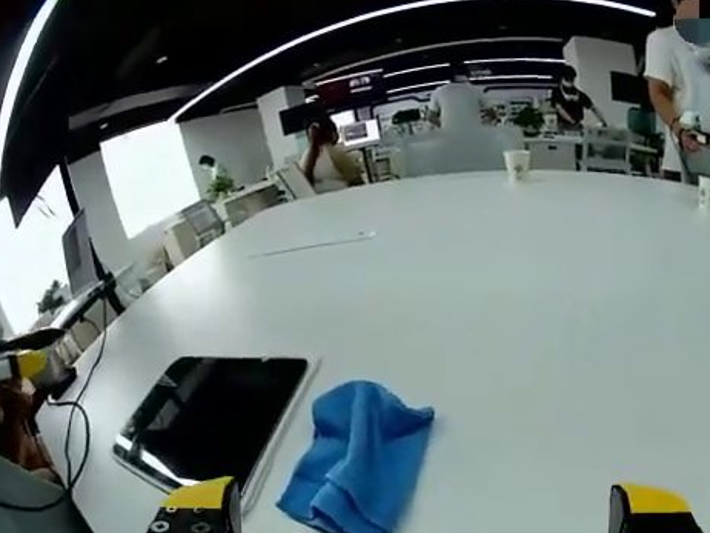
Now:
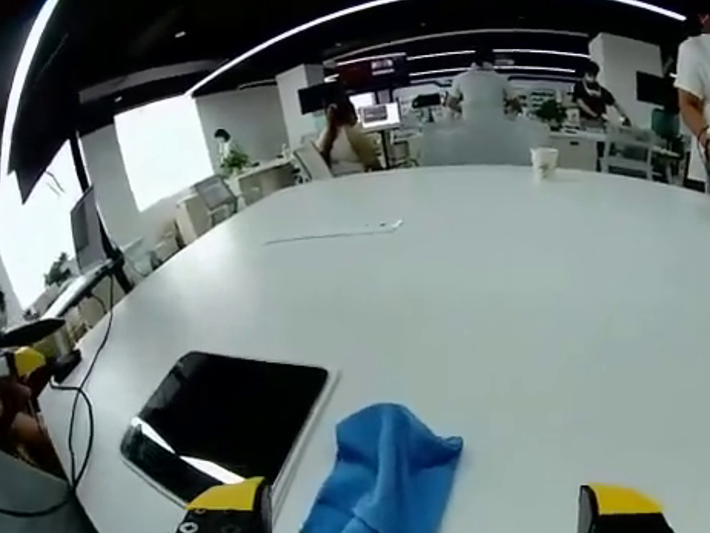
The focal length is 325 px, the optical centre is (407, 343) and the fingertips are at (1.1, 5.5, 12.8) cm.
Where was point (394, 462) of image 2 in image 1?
[366, 427]
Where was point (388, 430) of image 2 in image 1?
[360, 399]
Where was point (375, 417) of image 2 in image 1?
[349, 390]
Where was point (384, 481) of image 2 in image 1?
[356, 444]
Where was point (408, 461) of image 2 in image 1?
[380, 429]
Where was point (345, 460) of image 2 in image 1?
[321, 436]
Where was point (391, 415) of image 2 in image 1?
[364, 388]
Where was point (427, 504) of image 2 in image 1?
[400, 468]
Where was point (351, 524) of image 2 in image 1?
[324, 488]
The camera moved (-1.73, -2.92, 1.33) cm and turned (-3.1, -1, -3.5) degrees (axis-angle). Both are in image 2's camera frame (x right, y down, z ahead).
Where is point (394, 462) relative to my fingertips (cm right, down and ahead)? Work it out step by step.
In image 1: (366, 427)
Lens distortion: small
Without the rotation = (366, 427) rotated by (3.1, 1, 3.5) degrees = (368, 406)
Disparity in y = 406 - 462 = -56 px
Pixels from centre = 406 - 343 = 63 px
Depth = (focal length * move down - pixels from centre * move ahead) / disparity = (325 * (-2.92) - 63 * 1.33) / (-56) = (-949 - 83.79) / (-56) = -1032.79 / (-56) = 18.4 cm
Right of the camera ~ -0.8 cm
Down from the camera ~ 7.1 cm
Offset = (right, down, depth) - fingertips = (-0.8, 7.1, 18.4) - (1.1, 5.5, 12.8) = (-1.9, 1.6, 5.6) cm
Between the fingers? no
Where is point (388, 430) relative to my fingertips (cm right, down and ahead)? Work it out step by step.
In image 1: (360, 399)
Lens distortion: small
Without the rotation = (360, 399) rotated by (3.1, 1, 3.5) degrees = (363, 378)
Disparity in y = 378 - 430 = -52 px
Pixels from centre = 378 - 343 = 35 px
Depth = (focal length * move down - pixels from centre * move ahead) / disparity = (325 * (-2.92) - 35 * 1.33) / (-52) = (-949 - 46.55) / (-52) = -995.55 / (-52) = 19.1 cm
Right of the camera ~ -1.2 cm
Down from the camera ~ 5.3 cm
Offset = (right, down, depth) - fingertips = (-1.2, 5.3, 19.1) - (1.1, 5.5, 12.8) = (-2.3, -0.2, 6.3) cm
Between the fingers? no
